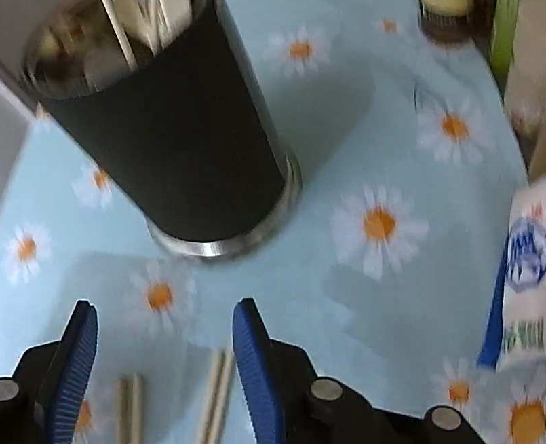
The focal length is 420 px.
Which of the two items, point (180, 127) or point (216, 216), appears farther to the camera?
point (216, 216)

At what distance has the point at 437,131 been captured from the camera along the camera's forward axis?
11.31 inches

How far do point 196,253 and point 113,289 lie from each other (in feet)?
0.233

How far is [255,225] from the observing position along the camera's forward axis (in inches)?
10.74

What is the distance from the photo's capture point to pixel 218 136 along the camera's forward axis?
19.7 centimetres

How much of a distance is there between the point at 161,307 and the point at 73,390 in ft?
0.627

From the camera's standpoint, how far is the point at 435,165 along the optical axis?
27.6 cm

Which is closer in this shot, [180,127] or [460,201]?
[180,127]

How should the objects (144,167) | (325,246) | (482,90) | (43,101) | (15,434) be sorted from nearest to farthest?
(15,434) → (43,101) → (144,167) → (325,246) → (482,90)

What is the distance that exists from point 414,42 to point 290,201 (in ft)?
0.629

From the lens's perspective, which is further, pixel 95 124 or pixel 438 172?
pixel 438 172

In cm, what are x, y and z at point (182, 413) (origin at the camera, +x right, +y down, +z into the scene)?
(-5.0, 11.9, 23.5)

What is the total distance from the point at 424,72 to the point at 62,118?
10.99 inches

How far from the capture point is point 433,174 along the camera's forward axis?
0.274 m

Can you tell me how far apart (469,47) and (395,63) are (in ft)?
0.242

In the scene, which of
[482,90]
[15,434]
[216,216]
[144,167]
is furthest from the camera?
[482,90]

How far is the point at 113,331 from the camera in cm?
27.0

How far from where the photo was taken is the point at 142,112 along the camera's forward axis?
6.39 inches

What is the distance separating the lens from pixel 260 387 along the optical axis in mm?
91

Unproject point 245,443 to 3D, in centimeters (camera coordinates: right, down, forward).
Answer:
(-0.9, 12.8, 21.9)

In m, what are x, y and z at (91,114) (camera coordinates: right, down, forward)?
(-0.075, -0.046, 0.158)

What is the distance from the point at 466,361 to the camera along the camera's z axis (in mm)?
215

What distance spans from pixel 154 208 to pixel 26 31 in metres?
1.477
